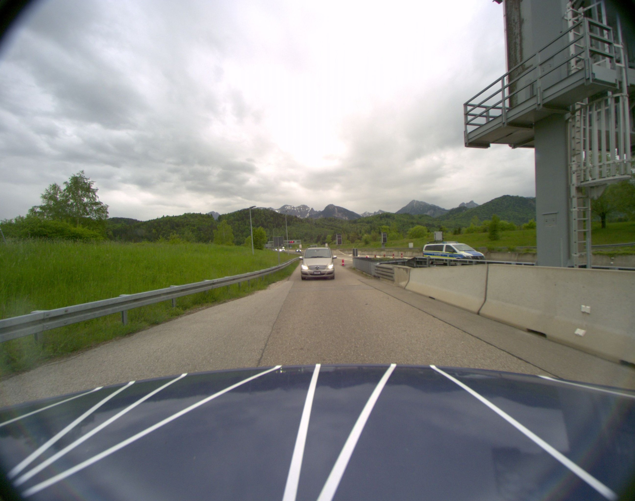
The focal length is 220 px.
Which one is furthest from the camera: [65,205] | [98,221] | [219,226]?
[219,226]

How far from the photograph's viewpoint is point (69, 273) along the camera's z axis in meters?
6.68

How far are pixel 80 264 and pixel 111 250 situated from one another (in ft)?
20.3

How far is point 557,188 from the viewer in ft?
18.7

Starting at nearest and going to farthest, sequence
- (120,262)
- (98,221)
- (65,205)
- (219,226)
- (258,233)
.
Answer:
(120,262) → (65,205) → (98,221) → (258,233) → (219,226)

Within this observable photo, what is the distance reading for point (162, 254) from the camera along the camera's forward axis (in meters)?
13.6

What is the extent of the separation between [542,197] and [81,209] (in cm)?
4425

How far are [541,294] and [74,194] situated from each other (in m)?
43.9

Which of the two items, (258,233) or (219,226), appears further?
(219,226)

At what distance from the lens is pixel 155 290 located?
757cm

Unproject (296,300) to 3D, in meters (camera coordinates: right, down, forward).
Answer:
(-0.78, 1.66, 7.82)

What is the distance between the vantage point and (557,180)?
568 centimetres

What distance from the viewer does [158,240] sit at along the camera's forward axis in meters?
33.9

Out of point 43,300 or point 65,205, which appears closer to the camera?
point 43,300

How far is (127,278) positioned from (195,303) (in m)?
3.08

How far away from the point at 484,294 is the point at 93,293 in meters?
10.4

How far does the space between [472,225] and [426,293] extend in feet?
232

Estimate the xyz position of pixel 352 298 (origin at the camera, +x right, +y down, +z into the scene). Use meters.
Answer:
(1.18, 1.60, 7.79)

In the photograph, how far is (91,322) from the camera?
158 inches

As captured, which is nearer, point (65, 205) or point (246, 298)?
point (246, 298)

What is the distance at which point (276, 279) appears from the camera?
43.2 ft

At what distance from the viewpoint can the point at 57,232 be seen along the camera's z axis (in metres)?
15.1

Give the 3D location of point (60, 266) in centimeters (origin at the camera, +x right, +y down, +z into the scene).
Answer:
(-765, 40, 660)
